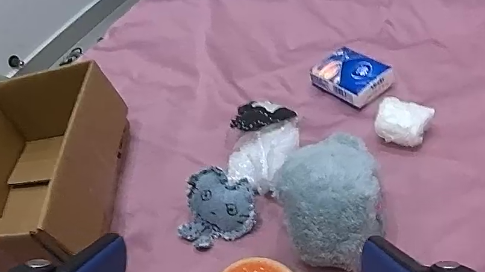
In this image, is the white wad narrower than 20 millimeters? Nope
How do the fluffy blue-grey plush and the blue tissue pack compare, which is closer to the camera? The fluffy blue-grey plush
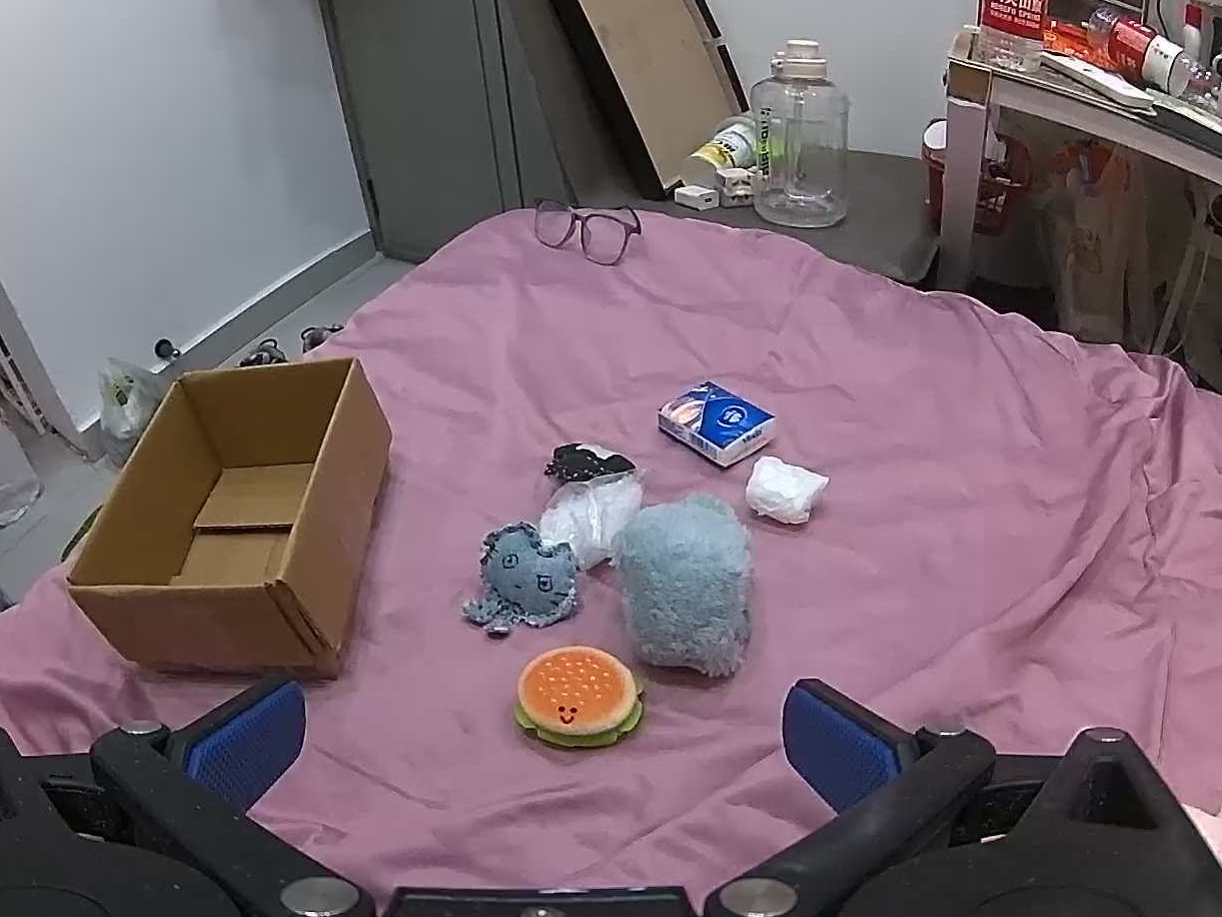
In this image, is the fluffy blue-grey plush near 686,584 narrower than 50 millimeters? Nope
How do the fluffy blue-grey plush near 686,584 and the purple bedspread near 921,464 compare, which is closer to the camera? The fluffy blue-grey plush
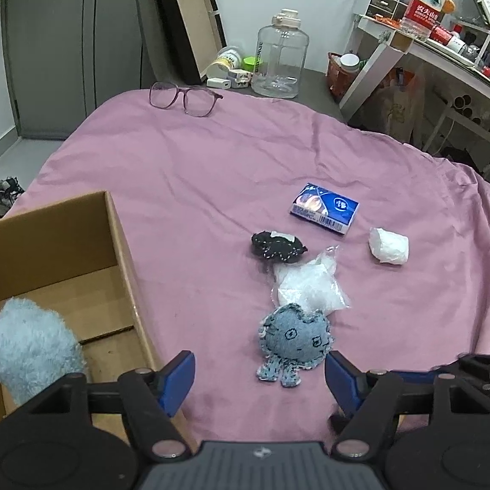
How do the black pouch and the cardboard box compare, which is closer to the camera? The cardboard box
